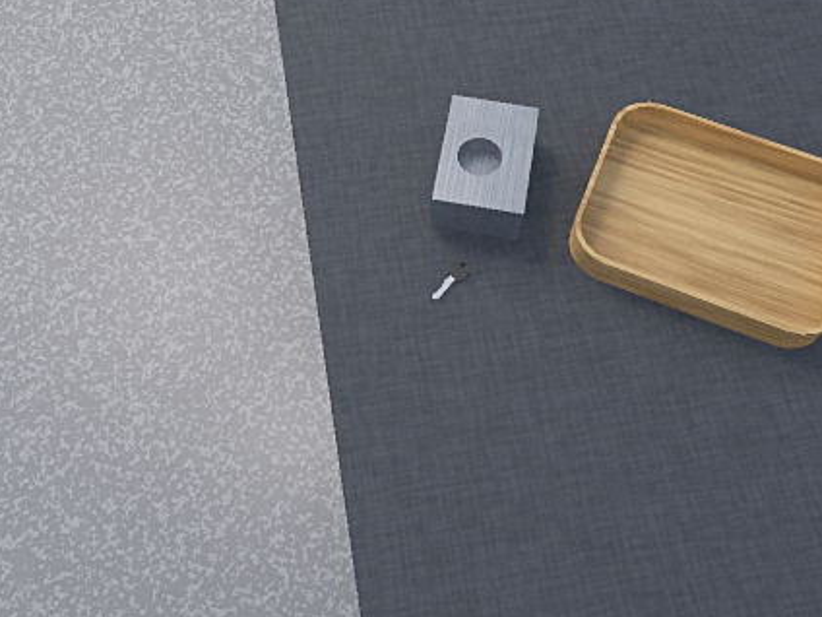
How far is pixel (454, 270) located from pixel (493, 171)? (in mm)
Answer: 95
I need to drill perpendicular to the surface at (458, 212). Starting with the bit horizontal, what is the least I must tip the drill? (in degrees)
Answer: 2
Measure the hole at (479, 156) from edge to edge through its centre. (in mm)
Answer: 39
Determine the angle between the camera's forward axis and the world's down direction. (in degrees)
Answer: 23
